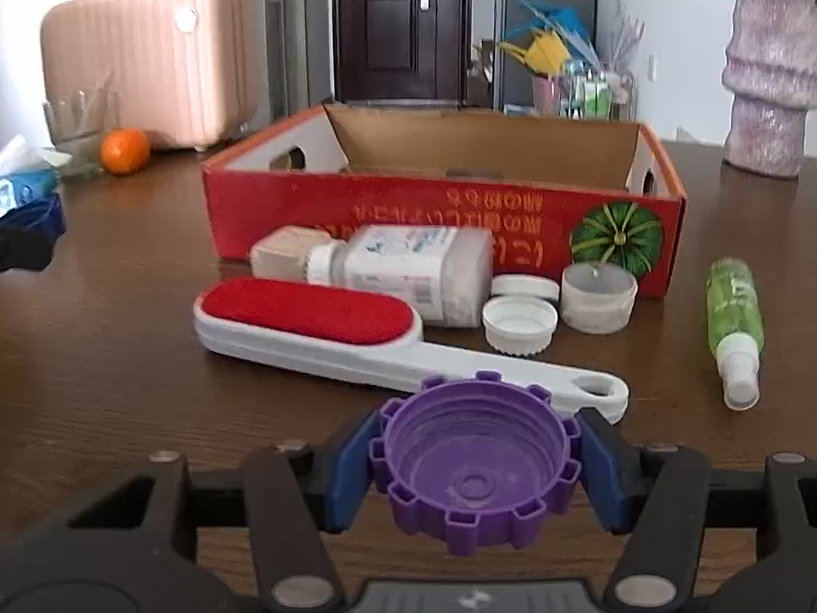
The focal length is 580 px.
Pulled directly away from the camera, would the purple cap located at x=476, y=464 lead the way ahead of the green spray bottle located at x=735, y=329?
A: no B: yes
A

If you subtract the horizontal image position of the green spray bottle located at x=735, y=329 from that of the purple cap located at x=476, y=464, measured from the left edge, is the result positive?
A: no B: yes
A

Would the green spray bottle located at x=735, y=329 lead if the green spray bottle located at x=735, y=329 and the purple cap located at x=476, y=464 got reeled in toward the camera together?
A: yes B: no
B

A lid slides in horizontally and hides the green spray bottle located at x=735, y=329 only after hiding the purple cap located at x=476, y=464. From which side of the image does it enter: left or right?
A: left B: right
A

